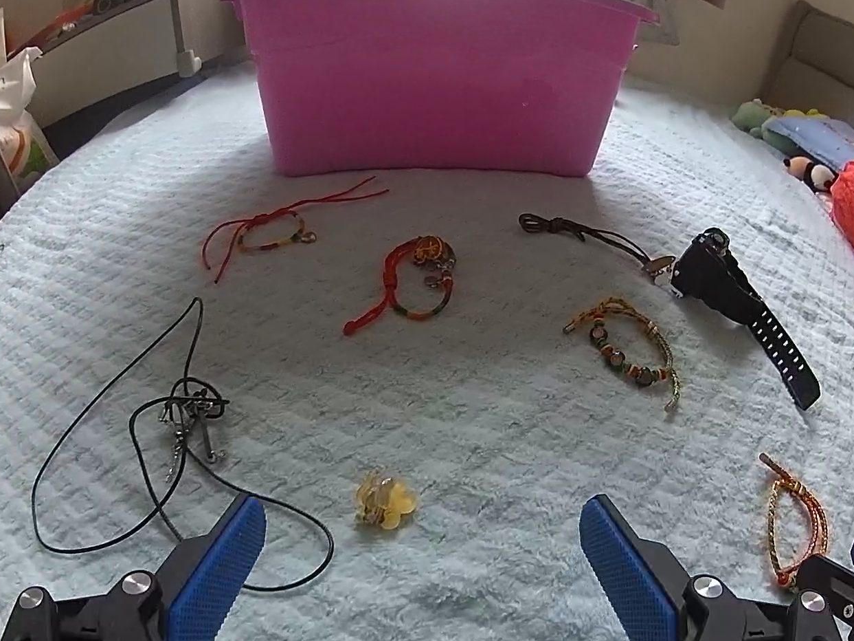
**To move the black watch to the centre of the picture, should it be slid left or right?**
Left.

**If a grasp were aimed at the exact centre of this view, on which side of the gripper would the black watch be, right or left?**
Right.

